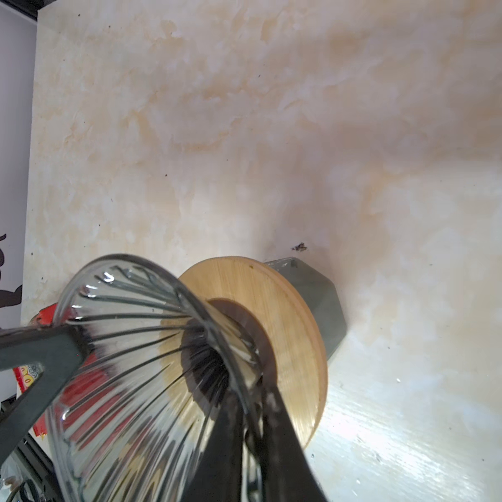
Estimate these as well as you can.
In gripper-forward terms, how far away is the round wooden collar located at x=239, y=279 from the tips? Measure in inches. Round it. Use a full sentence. Measured along the approach axis, the fingertips are short of the round wooden collar located at x=239, y=279 by 2 inches.
